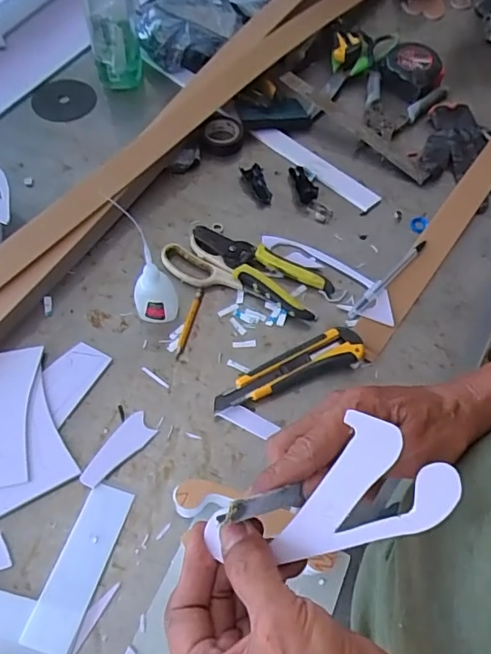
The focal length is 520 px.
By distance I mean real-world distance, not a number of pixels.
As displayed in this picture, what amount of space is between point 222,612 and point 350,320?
0.363m

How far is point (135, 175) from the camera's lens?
0.643 m

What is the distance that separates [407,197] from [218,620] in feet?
1.854

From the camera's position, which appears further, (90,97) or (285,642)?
(90,97)

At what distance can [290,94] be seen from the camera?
2.410 feet

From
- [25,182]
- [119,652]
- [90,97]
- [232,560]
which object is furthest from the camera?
[90,97]

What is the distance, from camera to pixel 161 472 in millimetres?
486

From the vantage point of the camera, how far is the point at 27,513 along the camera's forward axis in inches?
18.16

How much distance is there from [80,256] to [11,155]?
0.192 metres

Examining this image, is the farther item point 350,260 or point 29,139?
point 29,139

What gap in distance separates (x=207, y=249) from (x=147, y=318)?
110 mm

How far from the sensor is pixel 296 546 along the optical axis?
0.273 m

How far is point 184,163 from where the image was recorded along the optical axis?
685 millimetres

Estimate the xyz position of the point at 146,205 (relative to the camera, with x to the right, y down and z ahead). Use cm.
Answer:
(-12.2, -15.0, 64.3)

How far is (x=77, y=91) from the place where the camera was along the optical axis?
74.7 cm

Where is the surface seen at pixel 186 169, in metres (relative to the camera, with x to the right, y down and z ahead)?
(-0.078, -0.207, 0.683)

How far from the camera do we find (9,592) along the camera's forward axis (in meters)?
0.423

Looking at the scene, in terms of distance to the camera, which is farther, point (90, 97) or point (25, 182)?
point (90, 97)

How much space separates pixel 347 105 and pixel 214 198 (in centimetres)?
25.6

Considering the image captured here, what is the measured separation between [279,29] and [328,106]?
0.506ft

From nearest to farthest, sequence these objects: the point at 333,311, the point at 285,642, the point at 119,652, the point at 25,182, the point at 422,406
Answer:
the point at 285,642
the point at 422,406
the point at 119,652
the point at 333,311
the point at 25,182

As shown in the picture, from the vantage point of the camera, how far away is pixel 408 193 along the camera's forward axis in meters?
0.679

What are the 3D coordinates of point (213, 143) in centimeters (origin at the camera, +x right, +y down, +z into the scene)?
(-4.3, -24.7, 70.1)
